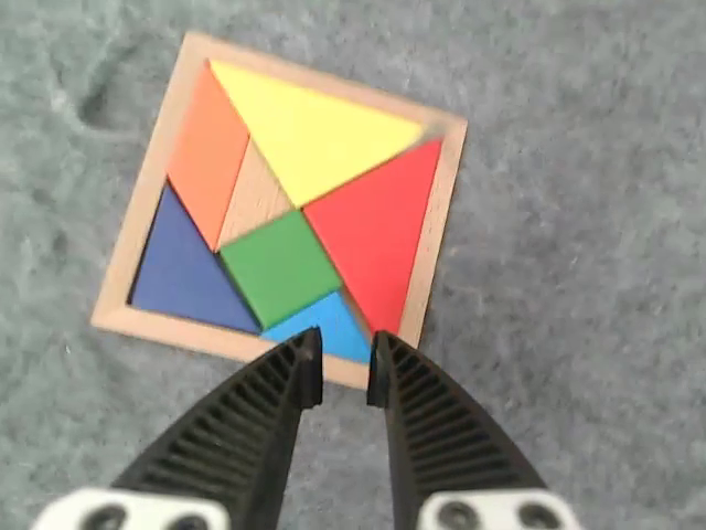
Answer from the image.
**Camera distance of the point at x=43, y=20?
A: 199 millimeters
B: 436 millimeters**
A: 199 millimeters

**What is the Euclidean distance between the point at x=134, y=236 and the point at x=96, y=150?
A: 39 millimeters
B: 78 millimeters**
A: 39 millimeters

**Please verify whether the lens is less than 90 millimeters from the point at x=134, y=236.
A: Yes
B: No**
B: No

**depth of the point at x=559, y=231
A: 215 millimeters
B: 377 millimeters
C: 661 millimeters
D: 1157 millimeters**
A: 215 millimeters

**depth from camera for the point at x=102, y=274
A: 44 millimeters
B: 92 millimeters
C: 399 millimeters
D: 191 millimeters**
D: 191 millimeters

